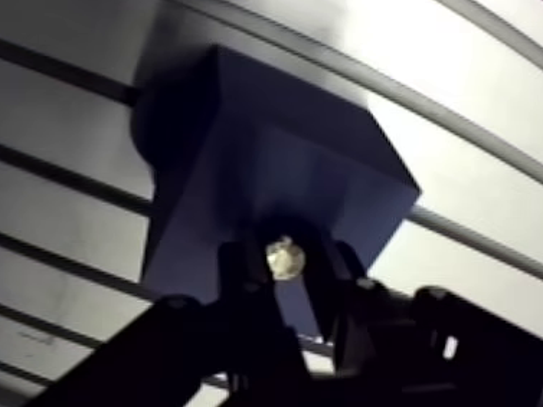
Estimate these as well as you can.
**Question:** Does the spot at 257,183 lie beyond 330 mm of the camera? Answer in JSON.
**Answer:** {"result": false}

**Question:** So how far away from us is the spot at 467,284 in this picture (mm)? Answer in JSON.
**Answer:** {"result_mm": 302}

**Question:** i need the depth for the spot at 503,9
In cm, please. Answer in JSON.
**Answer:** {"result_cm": 22.5}

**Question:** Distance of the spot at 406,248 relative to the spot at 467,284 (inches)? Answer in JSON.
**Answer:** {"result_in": 2.0}

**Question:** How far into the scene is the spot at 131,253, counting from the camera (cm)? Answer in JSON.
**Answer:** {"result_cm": 27.2}

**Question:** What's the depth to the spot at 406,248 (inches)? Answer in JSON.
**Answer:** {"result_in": 11.2}

